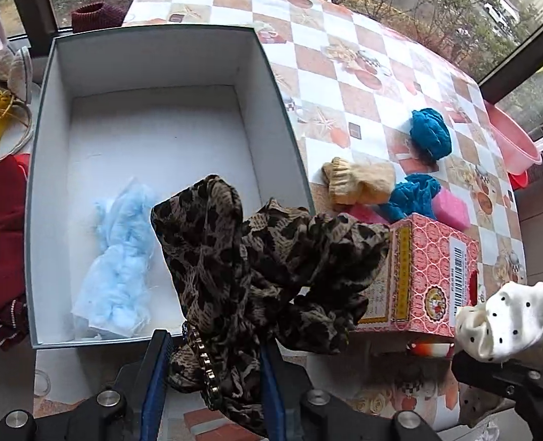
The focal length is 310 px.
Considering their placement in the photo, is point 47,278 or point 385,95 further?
point 385,95

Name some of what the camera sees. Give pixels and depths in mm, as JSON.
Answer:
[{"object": "crumpled leopard-print fabric scrunchie", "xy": [260, 271], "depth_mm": 96}, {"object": "open grey cardboard box", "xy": [45, 200], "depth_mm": 195}]

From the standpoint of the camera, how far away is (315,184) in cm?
35.4

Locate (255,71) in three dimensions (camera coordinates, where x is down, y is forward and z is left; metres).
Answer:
(-0.154, 0.295, 0.011)

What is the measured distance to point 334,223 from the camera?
0.098 meters

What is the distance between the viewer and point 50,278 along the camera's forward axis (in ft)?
0.613

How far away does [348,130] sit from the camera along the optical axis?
0.403 metres

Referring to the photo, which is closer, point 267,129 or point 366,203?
point 267,129

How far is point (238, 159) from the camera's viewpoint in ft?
1.089

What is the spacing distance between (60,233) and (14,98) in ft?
2.796

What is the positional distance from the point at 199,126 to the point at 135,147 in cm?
7.5

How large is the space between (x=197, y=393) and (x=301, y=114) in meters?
0.342

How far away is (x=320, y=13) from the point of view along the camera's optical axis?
19.23 inches

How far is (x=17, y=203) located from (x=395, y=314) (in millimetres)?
611

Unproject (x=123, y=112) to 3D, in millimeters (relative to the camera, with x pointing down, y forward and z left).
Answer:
(-128, 308, 159)

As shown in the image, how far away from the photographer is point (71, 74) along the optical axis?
0.849 feet

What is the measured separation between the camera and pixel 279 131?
0.869ft

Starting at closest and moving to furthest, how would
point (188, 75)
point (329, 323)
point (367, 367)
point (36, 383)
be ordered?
point (329, 323)
point (36, 383)
point (367, 367)
point (188, 75)
